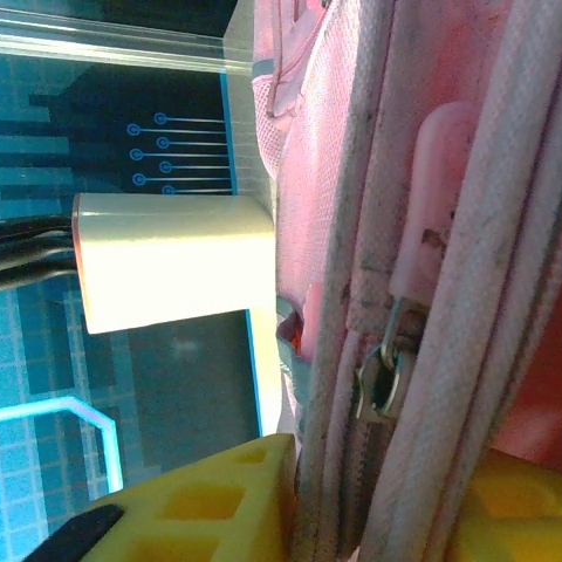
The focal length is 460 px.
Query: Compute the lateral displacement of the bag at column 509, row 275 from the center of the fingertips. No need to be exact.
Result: 18 mm right
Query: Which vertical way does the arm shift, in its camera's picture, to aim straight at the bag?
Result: up
